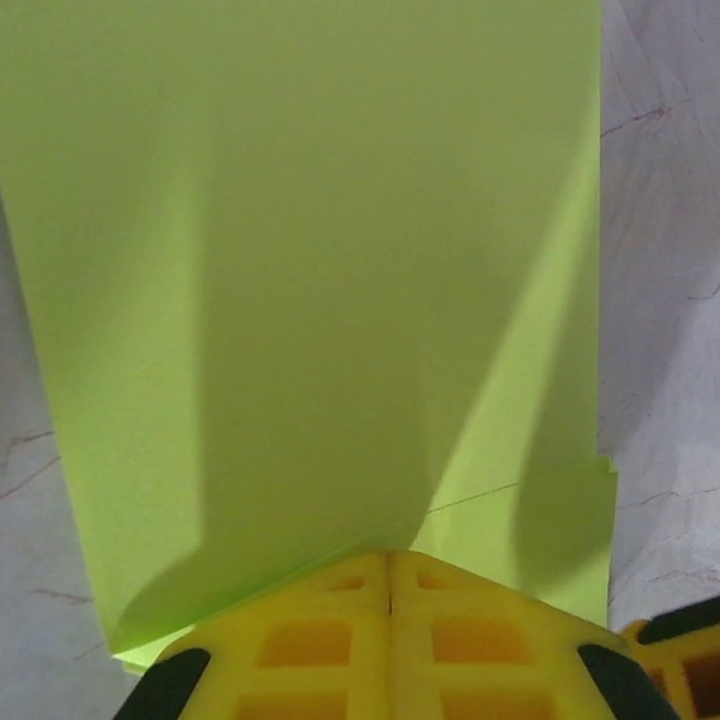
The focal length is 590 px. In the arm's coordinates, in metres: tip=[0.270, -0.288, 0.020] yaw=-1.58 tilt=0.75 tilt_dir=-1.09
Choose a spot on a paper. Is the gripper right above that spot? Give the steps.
Paper: pixel (305, 221)
Going straight down, the gripper lands at: (379, 579)
Offset right in the picture ≈ -0.014 m
Offset up in the picture ≈ 0.056 m
Picture right, in the arm's axes = (cos(yaw), sin(yaw)) = (cos(-1.58), sin(-1.58)) = (-0.009, -1.000)
Picture up, in the arm's axes = (-sin(yaw), cos(yaw)) = (1.000, -0.009)
Move = offset right × picture right + offset up × picture up = -0.014 × (-0.009, -1.000) + 0.056 × (1.000, -0.009) = (0.056, 0.013) m
Goal = tip + move = (0.270, -0.288) + (0.056, 0.013) = (0.326, -0.275) m
Length of the move = √(0.056² + 0.013²) = 0.057 m
Lined up (within 0.02 m)? 0.057 ≥ 0.02, so no
